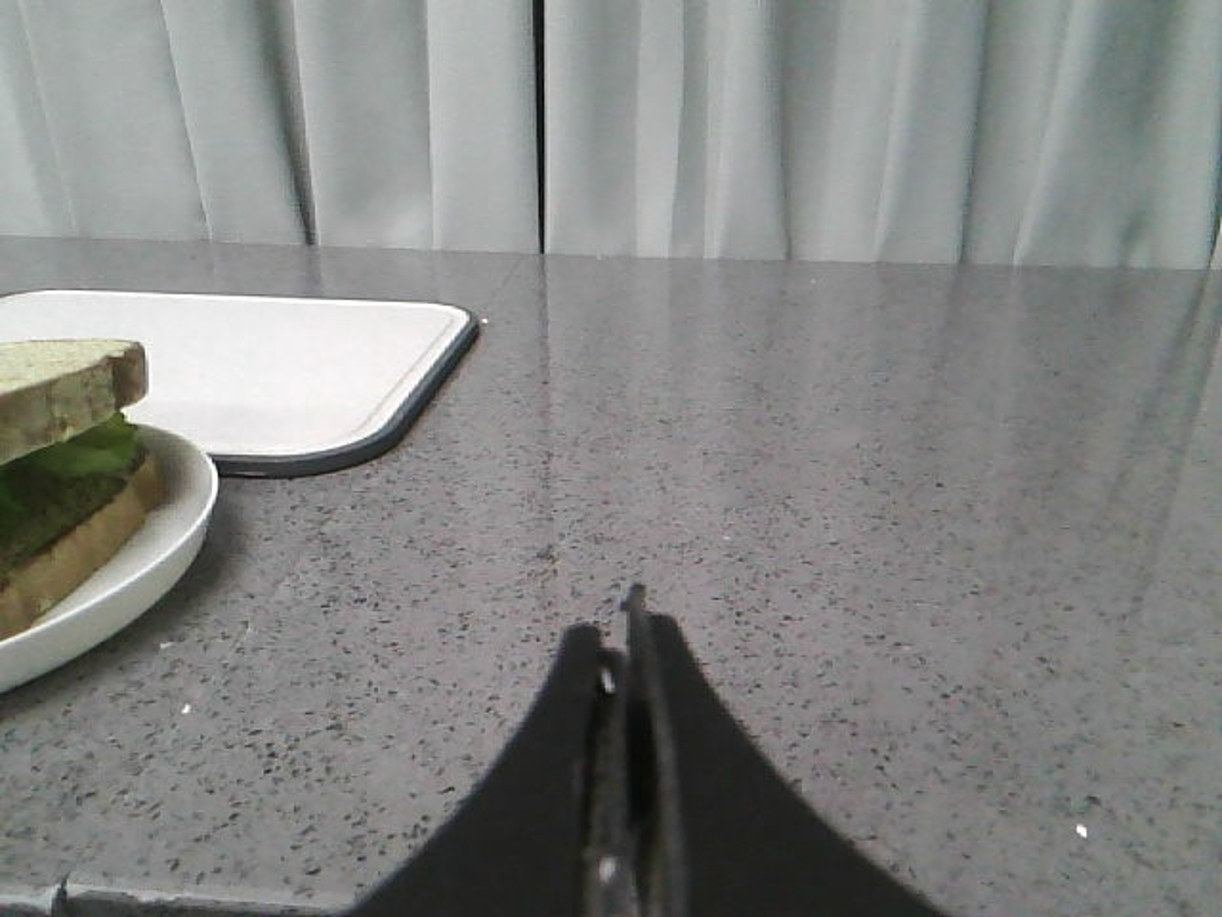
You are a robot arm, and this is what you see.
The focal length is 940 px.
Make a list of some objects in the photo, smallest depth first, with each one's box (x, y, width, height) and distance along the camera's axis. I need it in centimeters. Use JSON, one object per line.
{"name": "sandwich", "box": [0, 340, 162, 300], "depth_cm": 30.7}
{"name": "white plate", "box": [0, 426, 218, 266], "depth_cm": 32.3}
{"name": "white cutting board", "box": [0, 290, 475, 186], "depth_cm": 46.1}
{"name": "white curtain", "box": [0, 0, 1222, 267], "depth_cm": 69.5}

